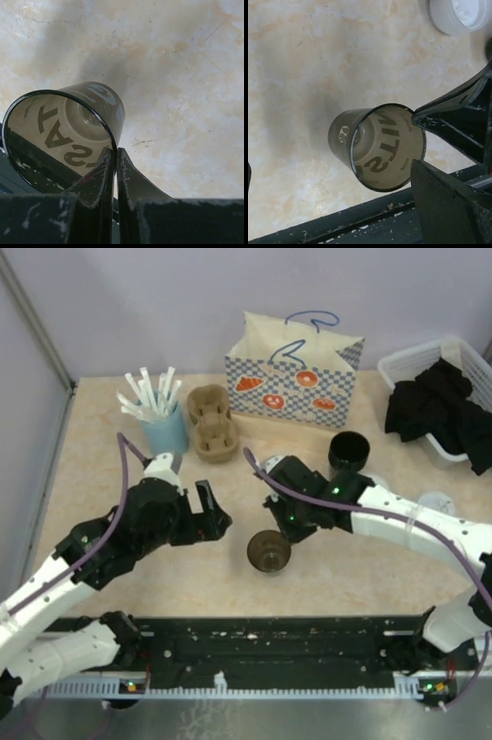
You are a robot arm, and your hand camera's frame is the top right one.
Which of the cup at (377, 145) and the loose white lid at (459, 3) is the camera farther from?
the loose white lid
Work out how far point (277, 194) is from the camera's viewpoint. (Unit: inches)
Its depth is about 13.3 inches.
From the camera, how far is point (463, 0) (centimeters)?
I'd estimate 46.6 centimeters.
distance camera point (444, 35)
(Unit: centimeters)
Somewhere near 49.7 centimeters.
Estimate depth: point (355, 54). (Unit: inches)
Its depth is about 15.7 inches.
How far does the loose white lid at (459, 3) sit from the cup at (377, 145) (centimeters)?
Around 27.4 centimeters.
